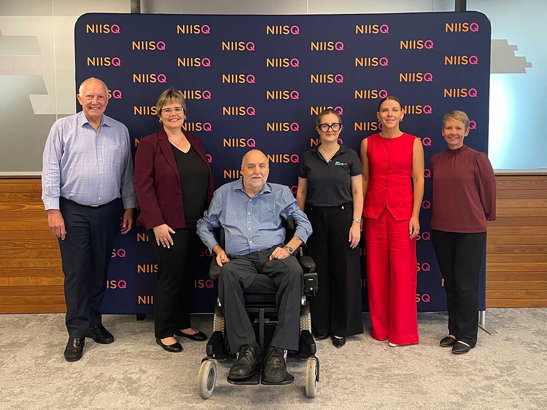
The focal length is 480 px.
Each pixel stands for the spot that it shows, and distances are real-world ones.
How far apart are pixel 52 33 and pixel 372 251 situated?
11.0ft

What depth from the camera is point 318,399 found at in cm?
258

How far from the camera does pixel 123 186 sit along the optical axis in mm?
3375

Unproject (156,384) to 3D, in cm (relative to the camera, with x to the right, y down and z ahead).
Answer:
(-68, 104, 277)

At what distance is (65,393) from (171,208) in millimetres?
1240

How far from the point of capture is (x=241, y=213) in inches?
120

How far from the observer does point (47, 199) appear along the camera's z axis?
303 cm

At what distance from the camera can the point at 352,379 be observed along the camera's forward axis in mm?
2818

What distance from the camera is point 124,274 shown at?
3.72 m

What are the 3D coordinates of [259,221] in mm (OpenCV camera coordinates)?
(-87, 108, 3057)

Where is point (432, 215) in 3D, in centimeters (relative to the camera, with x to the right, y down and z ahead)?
(112, 8, 336)

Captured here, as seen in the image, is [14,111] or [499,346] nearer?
[499,346]

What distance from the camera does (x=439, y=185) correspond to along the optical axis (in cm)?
326

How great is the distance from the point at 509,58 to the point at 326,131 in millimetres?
2184

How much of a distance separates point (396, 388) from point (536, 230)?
2333 millimetres

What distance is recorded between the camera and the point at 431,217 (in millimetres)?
3439

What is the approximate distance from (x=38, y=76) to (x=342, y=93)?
269 centimetres

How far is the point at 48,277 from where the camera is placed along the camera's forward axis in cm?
412

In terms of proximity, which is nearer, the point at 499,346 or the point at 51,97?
the point at 499,346

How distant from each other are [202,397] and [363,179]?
1.84 metres
